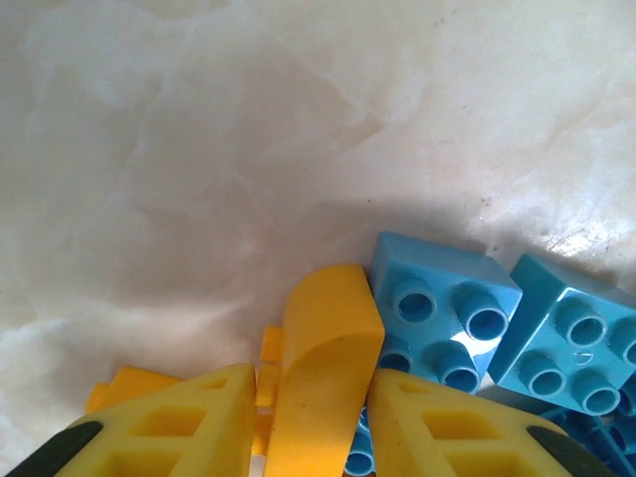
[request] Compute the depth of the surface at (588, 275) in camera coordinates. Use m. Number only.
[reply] 0.107
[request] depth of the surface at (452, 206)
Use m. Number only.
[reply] 0.101
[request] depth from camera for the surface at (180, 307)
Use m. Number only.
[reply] 0.112
